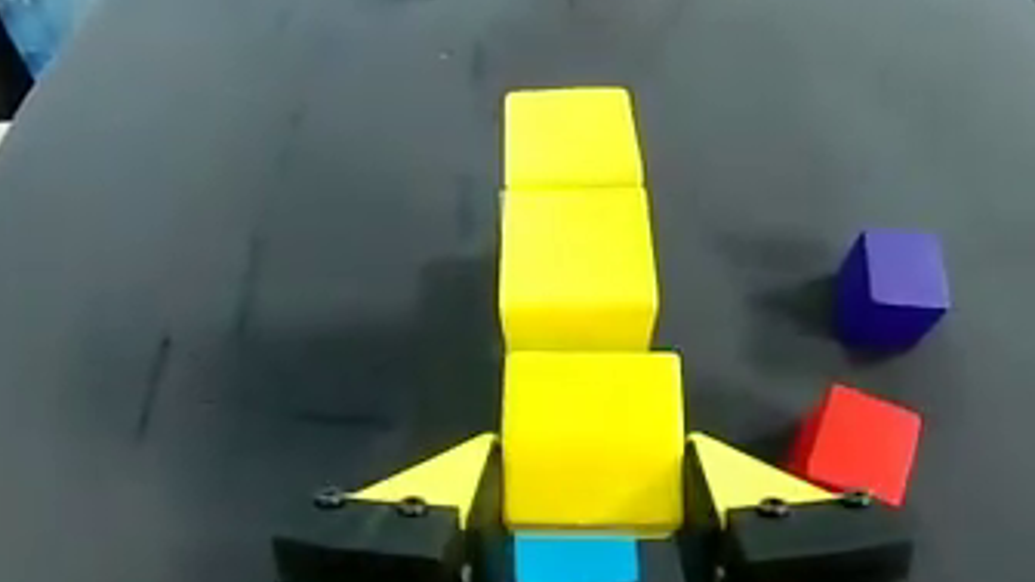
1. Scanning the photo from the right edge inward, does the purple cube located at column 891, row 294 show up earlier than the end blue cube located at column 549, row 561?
Yes
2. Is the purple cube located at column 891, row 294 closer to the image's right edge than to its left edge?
Yes
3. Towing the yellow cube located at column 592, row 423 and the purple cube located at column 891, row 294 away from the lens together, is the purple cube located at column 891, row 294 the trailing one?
No
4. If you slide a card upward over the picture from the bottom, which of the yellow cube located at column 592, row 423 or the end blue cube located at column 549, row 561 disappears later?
The yellow cube
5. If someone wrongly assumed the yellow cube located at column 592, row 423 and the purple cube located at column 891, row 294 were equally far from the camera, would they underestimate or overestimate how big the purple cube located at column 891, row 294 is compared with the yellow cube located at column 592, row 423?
Underestimate
